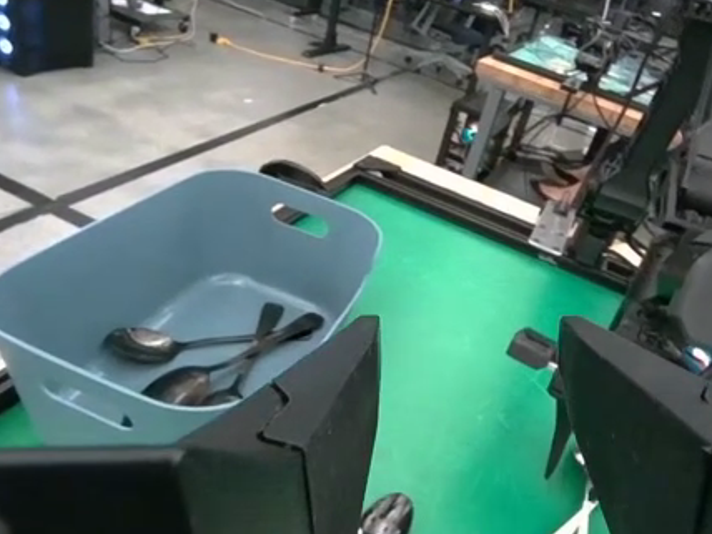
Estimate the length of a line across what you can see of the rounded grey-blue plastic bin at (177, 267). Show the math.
Actual span ≈ 28.7 cm
Edge pixels: (17, 390), (364, 217)
Apparent span = √((364 - 17)² + (390 - 217)²) = 388 px
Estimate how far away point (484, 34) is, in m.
4.478
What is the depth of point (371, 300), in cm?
59.5
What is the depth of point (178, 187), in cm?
46.8
